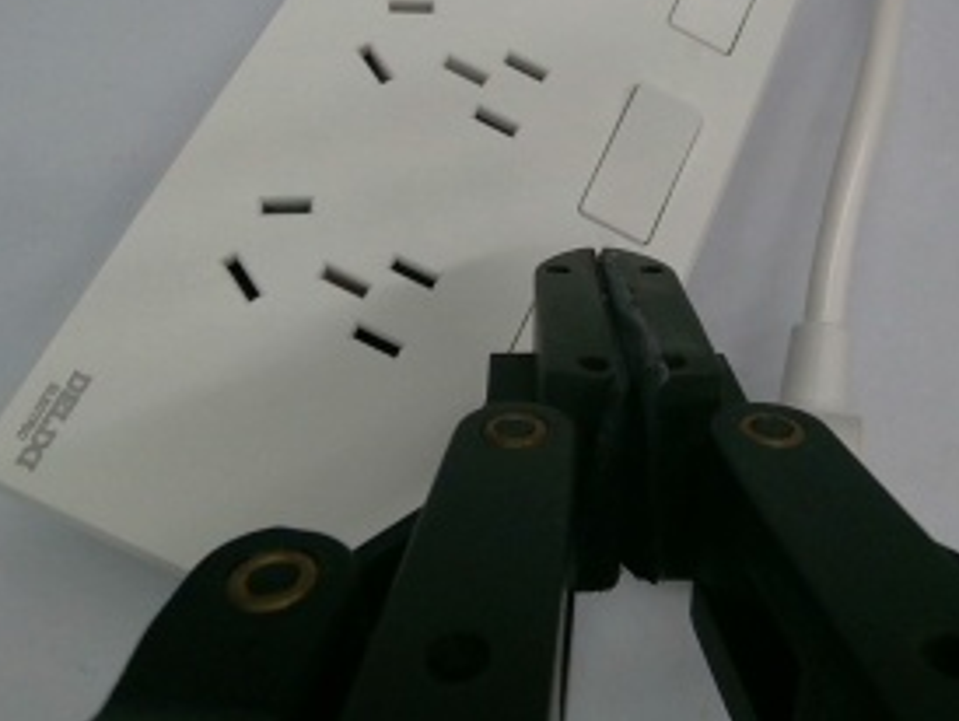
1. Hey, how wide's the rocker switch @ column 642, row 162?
1.5 centimetres.
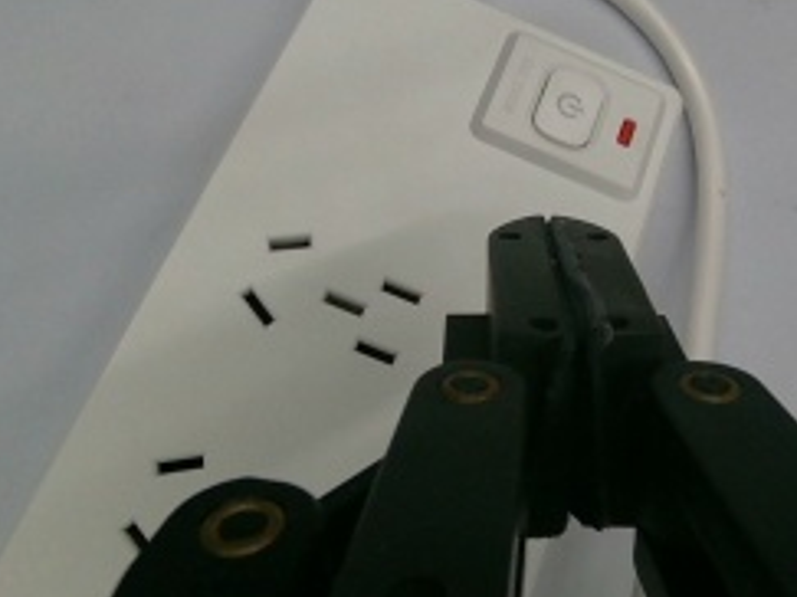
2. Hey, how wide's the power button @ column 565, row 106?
1.3 centimetres.
